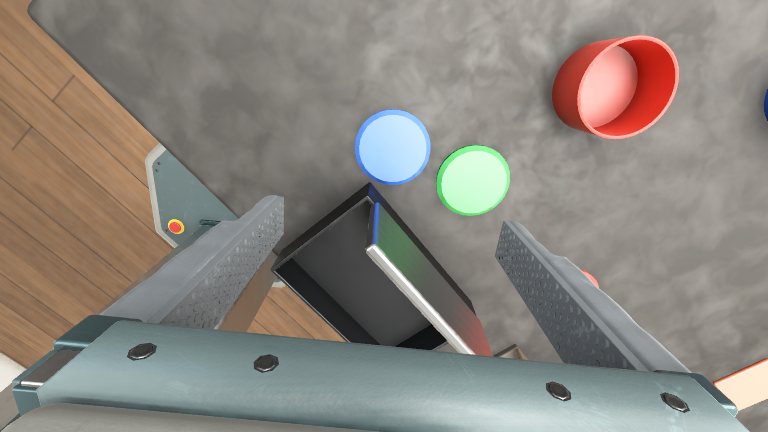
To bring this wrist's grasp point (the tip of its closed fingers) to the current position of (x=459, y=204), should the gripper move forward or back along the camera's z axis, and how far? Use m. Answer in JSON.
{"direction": "forward", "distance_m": 0.206}

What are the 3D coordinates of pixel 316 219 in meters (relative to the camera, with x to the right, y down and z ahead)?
(-0.085, 0.004, 0.435)

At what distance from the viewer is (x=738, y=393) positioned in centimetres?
53.1

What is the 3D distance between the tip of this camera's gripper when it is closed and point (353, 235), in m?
0.23

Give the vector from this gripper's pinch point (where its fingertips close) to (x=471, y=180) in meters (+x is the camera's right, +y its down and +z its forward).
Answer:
(0.097, -0.048, 0.195)

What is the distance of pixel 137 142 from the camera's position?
1.20m

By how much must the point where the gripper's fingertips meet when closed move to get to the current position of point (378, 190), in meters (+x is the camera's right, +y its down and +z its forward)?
(-0.012, -0.037, 0.211)

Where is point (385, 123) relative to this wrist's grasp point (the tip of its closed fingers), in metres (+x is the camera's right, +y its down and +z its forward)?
(-0.003, -0.108, 0.171)

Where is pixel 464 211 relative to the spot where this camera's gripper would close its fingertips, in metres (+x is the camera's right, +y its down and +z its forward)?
(0.092, -0.012, 0.210)

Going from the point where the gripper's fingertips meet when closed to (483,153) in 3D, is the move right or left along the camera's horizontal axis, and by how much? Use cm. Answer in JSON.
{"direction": "right", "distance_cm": 10.7}

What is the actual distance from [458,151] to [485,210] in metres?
0.08

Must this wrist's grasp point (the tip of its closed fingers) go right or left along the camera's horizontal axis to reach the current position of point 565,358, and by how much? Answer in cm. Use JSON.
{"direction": "right", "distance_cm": 6.2}

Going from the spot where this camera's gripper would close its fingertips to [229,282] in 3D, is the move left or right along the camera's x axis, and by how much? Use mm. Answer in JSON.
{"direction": "left", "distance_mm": 65}

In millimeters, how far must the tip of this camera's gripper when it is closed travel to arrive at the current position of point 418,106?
218

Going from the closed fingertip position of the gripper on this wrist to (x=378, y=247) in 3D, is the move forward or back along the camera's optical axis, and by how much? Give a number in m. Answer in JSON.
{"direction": "forward", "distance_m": 0.069}

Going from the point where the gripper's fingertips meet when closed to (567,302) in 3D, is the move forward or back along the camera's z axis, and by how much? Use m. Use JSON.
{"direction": "back", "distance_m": 0.077}

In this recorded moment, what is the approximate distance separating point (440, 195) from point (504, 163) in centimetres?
8.1

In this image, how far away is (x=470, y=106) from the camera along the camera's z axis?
38.1cm

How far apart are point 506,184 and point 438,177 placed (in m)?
0.08

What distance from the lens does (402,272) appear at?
0.29 m
